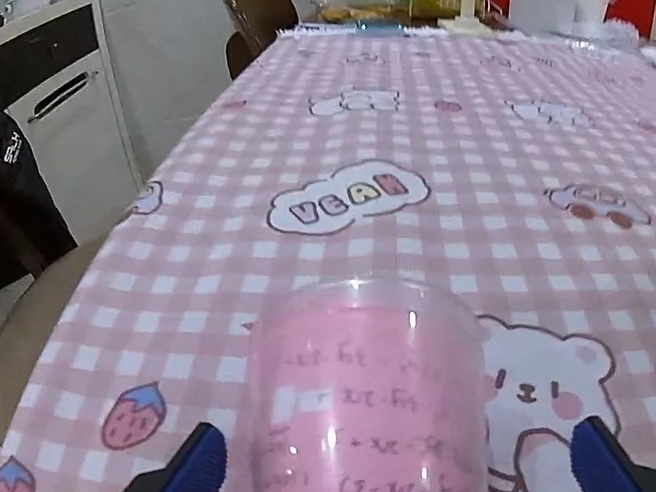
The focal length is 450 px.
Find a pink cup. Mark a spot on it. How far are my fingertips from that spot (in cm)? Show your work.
Where the fingertips would meet: pixel (395, 418), depth ≈ 13.1 cm
Pink cup: pixel (366, 373), depth ≈ 9.9 cm
Ahead = object depth - fingertip depth = 9.9 - 13.1 = -3.2 cm
Right of the fingertips ≈ -0.6 cm
Down from the fingertips ≈ -1.8 cm
Total distance = sqrt(ahead^2 + right^2 + down^2) = sqrt((-3.2)^2 + (-0.6)^2 + (-1.8)^2) = 3.7 cm
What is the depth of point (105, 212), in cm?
114.0
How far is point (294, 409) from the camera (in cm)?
9.7
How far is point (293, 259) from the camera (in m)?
0.214
